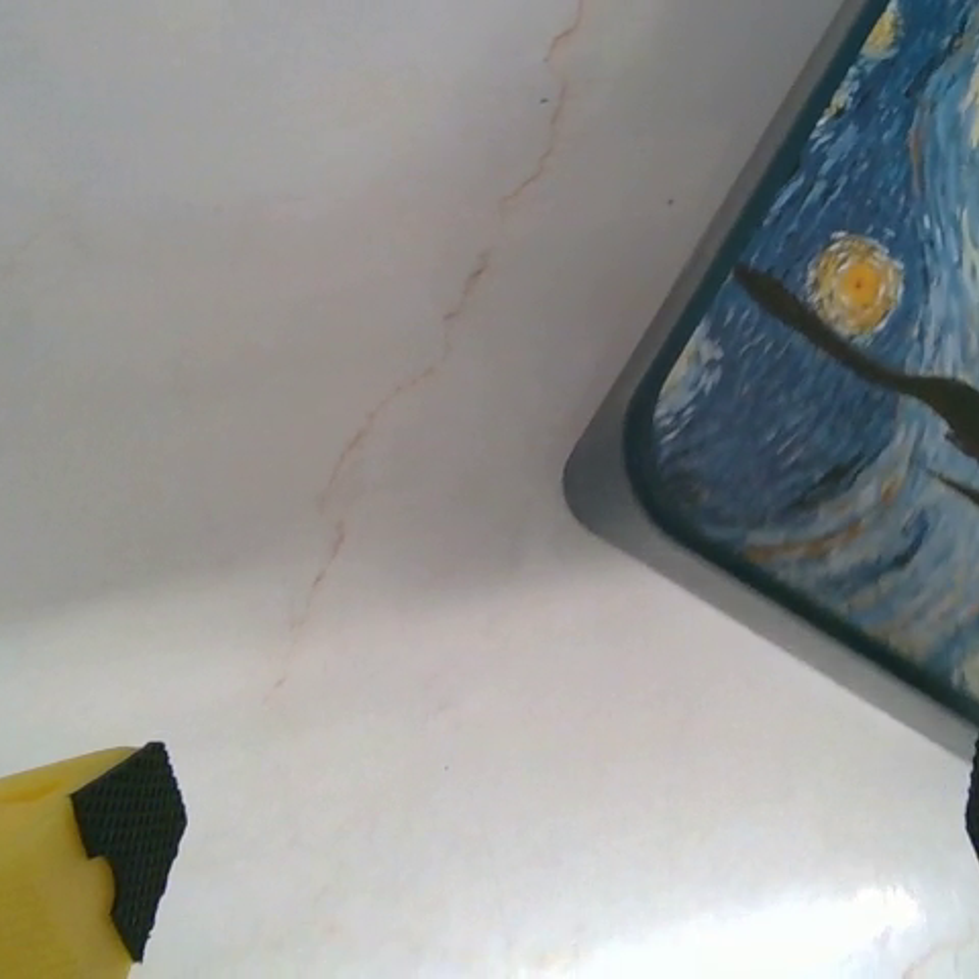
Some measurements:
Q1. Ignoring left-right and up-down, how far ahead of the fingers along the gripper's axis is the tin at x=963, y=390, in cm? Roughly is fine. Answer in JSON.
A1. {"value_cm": 3}

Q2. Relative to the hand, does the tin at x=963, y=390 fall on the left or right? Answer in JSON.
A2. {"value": "right"}

